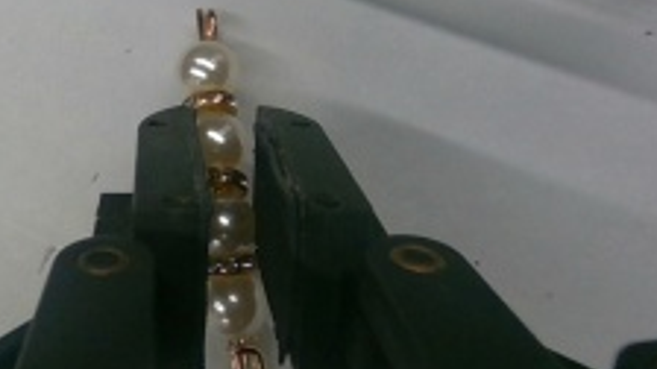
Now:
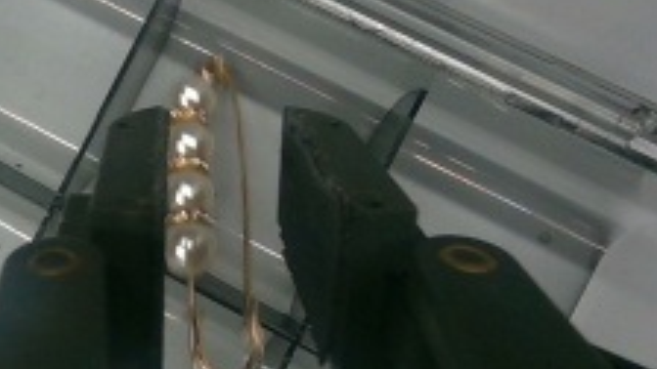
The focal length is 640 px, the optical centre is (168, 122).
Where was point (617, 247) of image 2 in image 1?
out of view
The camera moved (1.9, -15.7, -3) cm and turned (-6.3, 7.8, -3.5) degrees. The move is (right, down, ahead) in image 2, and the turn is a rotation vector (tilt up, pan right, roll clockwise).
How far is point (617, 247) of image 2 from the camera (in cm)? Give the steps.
Same point in image 1: out of view, so can't triangulate
Estimated depth ≈ 14.5 cm
